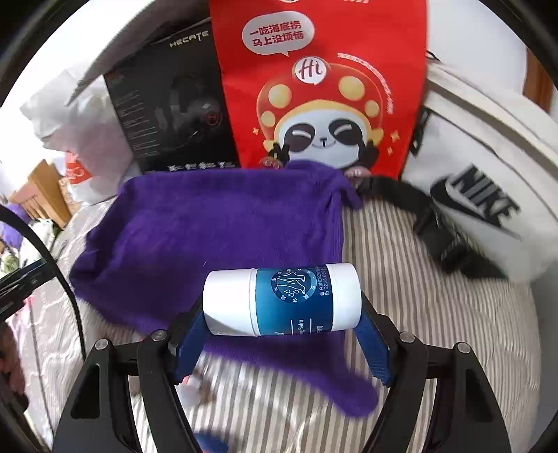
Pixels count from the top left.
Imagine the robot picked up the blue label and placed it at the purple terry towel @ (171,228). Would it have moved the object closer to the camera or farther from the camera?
farther
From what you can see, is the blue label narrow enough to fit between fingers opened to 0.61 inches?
no
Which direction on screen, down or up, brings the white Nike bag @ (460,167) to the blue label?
down
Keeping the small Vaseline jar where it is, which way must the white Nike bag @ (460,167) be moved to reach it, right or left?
left
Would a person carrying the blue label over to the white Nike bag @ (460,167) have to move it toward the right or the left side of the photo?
right
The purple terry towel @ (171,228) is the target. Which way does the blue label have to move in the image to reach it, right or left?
left
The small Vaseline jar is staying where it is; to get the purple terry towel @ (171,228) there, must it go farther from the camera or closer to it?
closer
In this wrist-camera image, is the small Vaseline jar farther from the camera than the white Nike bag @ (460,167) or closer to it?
closer
